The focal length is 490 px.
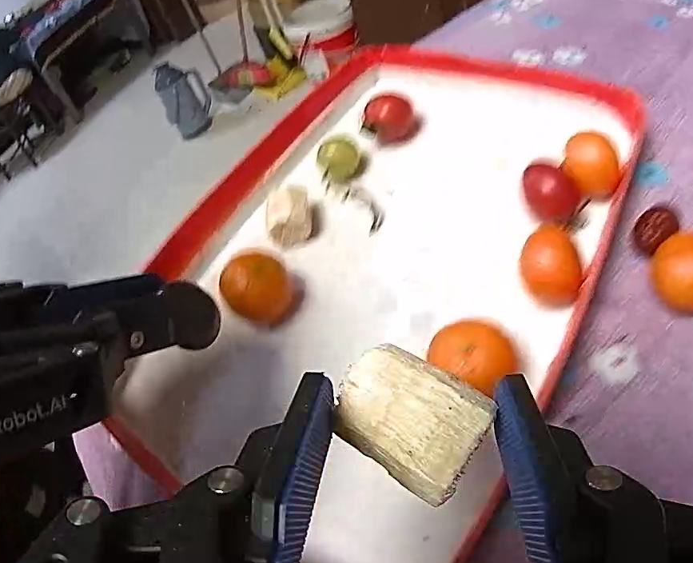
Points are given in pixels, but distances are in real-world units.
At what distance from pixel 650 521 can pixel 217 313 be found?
0.15 meters

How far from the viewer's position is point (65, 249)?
195.7 centimetres

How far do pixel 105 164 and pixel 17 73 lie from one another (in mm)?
1167

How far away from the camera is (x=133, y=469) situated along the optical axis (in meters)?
0.22

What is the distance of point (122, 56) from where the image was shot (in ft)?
11.32

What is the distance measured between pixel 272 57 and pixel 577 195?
2244mm

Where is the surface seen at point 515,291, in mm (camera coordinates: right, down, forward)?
(78, 5, 216)

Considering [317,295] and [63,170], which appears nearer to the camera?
[317,295]

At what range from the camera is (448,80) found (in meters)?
0.31

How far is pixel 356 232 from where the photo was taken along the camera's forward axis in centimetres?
26.7

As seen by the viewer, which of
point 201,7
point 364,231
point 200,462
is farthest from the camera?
point 201,7

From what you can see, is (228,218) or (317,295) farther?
(228,218)

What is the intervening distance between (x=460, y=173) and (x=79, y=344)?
221mm

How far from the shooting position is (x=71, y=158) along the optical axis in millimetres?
2600

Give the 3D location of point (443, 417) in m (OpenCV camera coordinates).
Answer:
(0.022, 0.032, 0.109)

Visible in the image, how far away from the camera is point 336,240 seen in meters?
0.27

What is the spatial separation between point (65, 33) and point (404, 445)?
367.5 centimetres

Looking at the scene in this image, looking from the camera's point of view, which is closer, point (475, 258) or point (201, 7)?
point (475, 258)

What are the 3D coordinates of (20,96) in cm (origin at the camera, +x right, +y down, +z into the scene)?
(-225.9, -119.2, 262.3)

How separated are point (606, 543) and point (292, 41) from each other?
2040 millimetres

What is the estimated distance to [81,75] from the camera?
10.719 ft

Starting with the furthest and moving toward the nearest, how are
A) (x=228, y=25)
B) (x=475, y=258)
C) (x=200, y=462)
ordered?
(x=228, y=25) > (x=475, y=258) > (x=200, y=462)

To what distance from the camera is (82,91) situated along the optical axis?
320.1 cm
